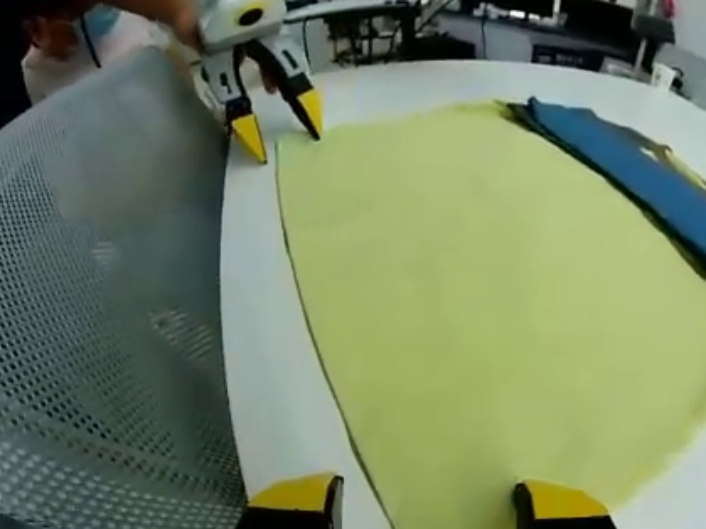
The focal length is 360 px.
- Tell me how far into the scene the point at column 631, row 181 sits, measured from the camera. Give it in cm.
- 23.4 cm.
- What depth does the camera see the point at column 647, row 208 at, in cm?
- 21.0 cm.
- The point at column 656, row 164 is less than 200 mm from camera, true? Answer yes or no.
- No.
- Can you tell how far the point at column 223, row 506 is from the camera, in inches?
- 4.3 in.
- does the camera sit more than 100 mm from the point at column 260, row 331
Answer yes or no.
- Yes.
